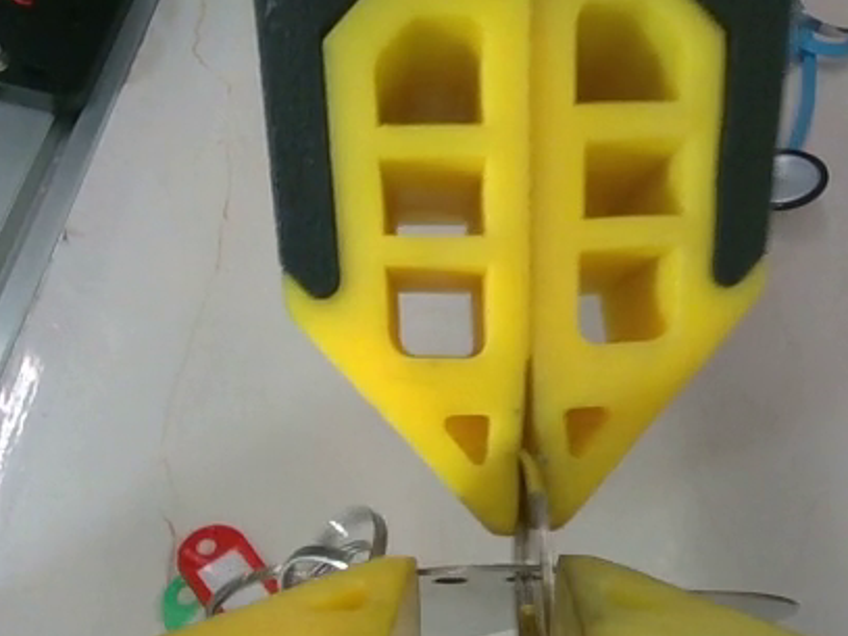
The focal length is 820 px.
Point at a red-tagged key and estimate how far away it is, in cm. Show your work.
Location: (215, 553)
Opposite edges: (197, 531), (228, 578)
Span in pixels = √((228 - 197)² + (578 - 531)²) = 56 px
Actual span ≈ 1.8 cm
Depth = focal length × actual span / span in pixels = 820 × 1.8 / 56 = 26.4 cm
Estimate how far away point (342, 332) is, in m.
0.084
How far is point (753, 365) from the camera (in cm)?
35.4
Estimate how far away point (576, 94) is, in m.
0.089
